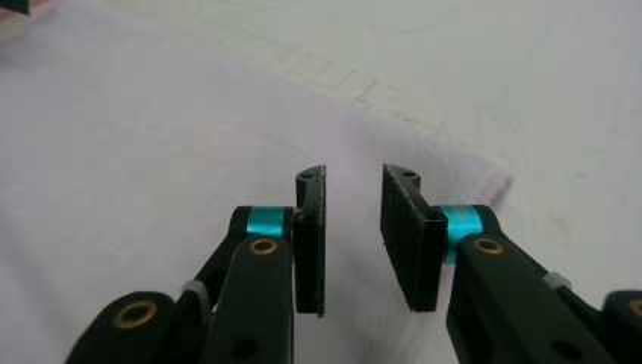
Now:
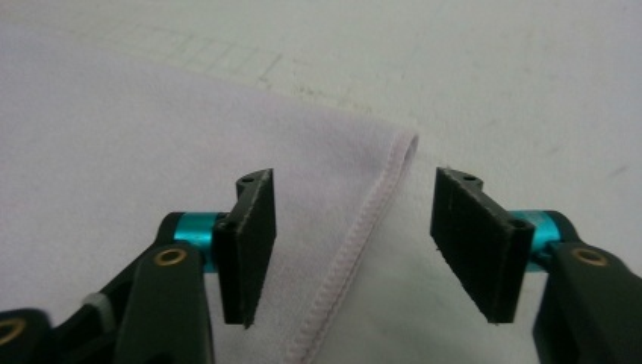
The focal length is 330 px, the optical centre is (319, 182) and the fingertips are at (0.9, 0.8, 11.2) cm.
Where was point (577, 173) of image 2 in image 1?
out of view
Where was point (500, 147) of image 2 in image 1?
[589, 200]
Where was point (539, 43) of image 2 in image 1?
[628, 107]
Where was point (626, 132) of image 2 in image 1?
out of view
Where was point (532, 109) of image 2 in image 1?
[620, 169]
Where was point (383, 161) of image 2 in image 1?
[474, 190]
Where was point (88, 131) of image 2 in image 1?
[201, 124]
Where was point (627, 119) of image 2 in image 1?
out of view
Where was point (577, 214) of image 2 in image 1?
out of view
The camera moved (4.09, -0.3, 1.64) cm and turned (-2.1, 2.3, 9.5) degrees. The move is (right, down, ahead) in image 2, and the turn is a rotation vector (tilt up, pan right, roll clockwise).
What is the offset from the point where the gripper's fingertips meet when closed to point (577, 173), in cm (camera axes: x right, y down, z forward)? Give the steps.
Same point in image 1: out of view, so can't triangulate
Depth by eye: about 12.9 cm
Right of the camera = (x - centre x) * depth / focal length = (577 - 319) * 12.9 / 330 = 10.1 cm
Down from the camera = (y - centre y) * depth / focal length = (173 - 182) * 12.9 / 330 = -0.4 cm
From the fingertips = (right, down, depth) - fingertips = (10.1, -0.4, 12.9) - (0.9, 0.8, 11.2) = (9.2, -1.2, 1.7) cm
Would the fingertips close on that exact spot? no
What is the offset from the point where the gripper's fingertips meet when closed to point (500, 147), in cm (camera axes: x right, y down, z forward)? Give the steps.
Same point in image 1: (589, 200)
Lens distortion: small
Without the rotation = (589, 200) rotated by (2.1, -2.3, -9.5) degrees = (566, 145)
Parallax in x = 566 - 500 = 66 px
Pixels from centre = 566 - 319 = 247 px
Depth = (focal length * move right - pixels from centre * move ahead) / parallax = (330 * 4.09 - 247 * 1.64) / 66 = (1349.7 - 405.08) / 66 = 944.62 / 66 = 14.3 cm
Right of the camera = (x - centre x) * depth / focal length = (500 - 319) * 14.3 / 330 = 7.8 cm
Down from the camera = (y - centre y) * depth / focal length = (147 - 182) * 14.3 / 330 = -1.5 cm
From the fingertips = (right, down, depth) - fingertips = (7.8, -1.5, 14.3) - (0.9, 0.8, 11.2) = (6.9, -2.3, 3.1) cm
Would the fingertips close on that exact spot? no
